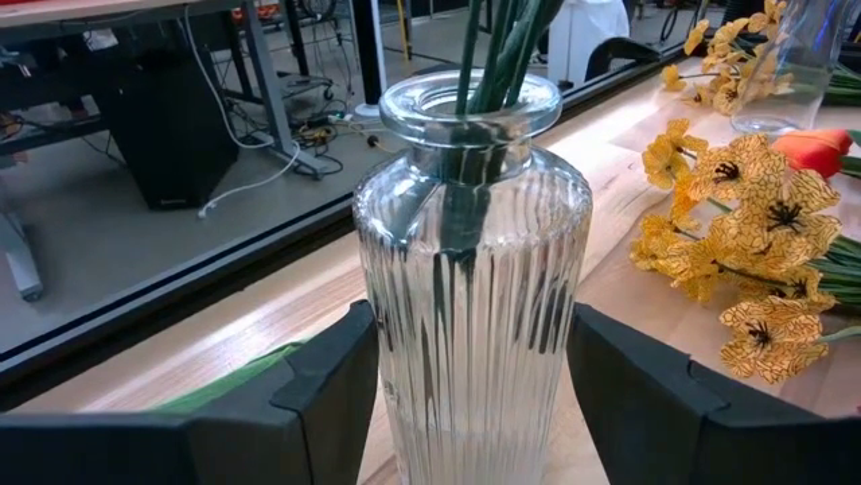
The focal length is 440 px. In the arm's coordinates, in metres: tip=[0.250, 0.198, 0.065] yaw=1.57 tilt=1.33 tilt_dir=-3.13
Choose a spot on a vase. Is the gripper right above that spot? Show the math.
Vase: pixel (474, 206)
Going straight down, the gripper lands at: (474, 322)
Offset right in the image ~ -0.001 m
Offset up in the image ~ -0.012 m, after correcting for the viewing angle (in raw pixels, the point is above the landing spot)
Image right, in the arm's axes = (cos(yaw), sin(yaw)) = (cos(1.57), sin(1.57)) = (0.001, 1.000)
Image up, in the arm's axes = (-sin(yaw), cos(yaw)) = (-1.000, 0.001)
Move = offset right * image right + offset up * image up = -0.001 * (0.001, 1.000) + (-0.012) * (-1.000, 0.001) = (0.012, -0.001) m
Target = tip + move = (0.250, 0.198) + (0.012, -0.001) = (0.262, 0.197) m
Length of the move = sqrt(0.012**2 + (-0.001)**2) = 0.012 m
Lined up (within 0.02 m)? 0.012 < 0.02, so yes
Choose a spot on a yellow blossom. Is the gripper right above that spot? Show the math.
Yellow blossom: pixel (772, 349)
Going straight down, the gripper lands at: (474, 322)
Offset right in the image ~ 0.109 m
Offset up in the image ~ 0.027 m, after correcting for the viewing angle (in raw pixels, the point is below the landing spot)
Image right, in the arm's axes = (cos(yaw), sin(yaw)) = (cos(1.57), sin(1.57)) = (0.001, 1.000)
Image up, in the arm's axes = (-sin(yaw), cos(yaw)) = (-1.000, 0.001)
Move = offset right * image right + offset up * image up = 0.109 * (0.001, 1.000) + 0.027 * (-1.000, 0.001) = (-0.027, 0.109) m
Target = tip + move = (0.250, 0.198) + (-0.027, 0.109) = (0.223, 0.307) m
Length of the move = sqrt((-0.027)**2 + 0.109**2) = 0.112 m
Lined up (within 0.02 m)? 0.112 >= 0.02, so no
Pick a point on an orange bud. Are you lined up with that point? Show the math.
Orange bud: pixel (814, 148)
Going straight down, the gripper lands at: (474, 322)
Offset right in the image ~ 0.249 m
Offset up in the image ~ 0.203 m
Image right, in the arm's axes = (cos(yaw), sin(yaw)) = (cos(1.57), sin(1.57)) = (0.001, 1.000)
Image up, in the arm's axes = (-sin(yaw), cos(yaw)) = (-1.000, 0.001)
Move = offset right * image right + offset up * image up = 0.249 * (0.001, 1.000) + 0.203 * (-1.000, 0.001) = (-0.203, 0.249) m
Target = tip + move = (0.250, 0.198) + (-0.203, 0.249) = (0.047, 0.447) m
Length of the move = sqrt((-0.203)**2 + 0.249**2) = 0.321 m
Lined up (within 0.02 m)? 0.321 >= 0.02, so no
